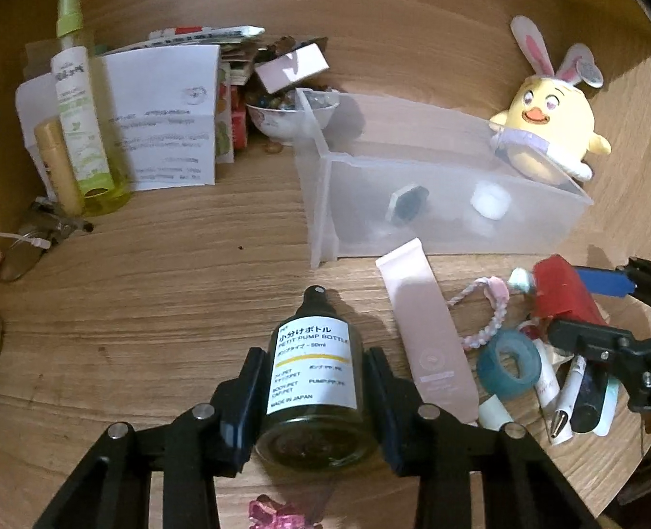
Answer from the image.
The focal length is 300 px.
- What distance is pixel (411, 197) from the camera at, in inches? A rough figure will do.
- 6 in.
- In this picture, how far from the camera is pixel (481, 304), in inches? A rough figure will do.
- 7 in.
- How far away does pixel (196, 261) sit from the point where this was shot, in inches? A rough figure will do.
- 7 in.
